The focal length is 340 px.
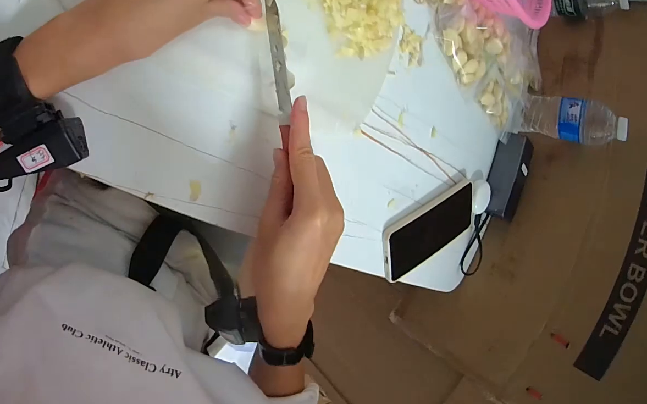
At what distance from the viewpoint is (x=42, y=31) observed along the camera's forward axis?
12.3 centimetres

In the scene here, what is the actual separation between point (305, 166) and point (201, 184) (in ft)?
0.290

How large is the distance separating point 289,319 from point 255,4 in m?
0.232

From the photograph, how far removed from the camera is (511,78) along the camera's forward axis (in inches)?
16.95

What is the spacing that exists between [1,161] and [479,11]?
0.528 m

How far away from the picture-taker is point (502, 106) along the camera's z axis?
16.93 inches

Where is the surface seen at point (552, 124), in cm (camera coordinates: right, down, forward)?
(36.7, -10.1, 42.8)

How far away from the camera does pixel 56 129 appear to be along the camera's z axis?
0.487 ft

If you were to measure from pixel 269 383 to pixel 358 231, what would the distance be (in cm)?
18.5

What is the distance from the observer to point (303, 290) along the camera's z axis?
0.246 m

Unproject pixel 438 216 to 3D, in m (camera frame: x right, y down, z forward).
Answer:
(0.194, 0.028, 0.541)

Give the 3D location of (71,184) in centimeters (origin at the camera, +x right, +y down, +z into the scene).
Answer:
(-28.1, -1.3, 30.2)

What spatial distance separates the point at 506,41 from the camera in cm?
37.1

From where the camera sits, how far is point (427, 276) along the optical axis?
512 mm

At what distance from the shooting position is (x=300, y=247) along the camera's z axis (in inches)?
8.82

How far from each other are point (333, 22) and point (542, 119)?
1.306 feet

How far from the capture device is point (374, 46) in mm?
296
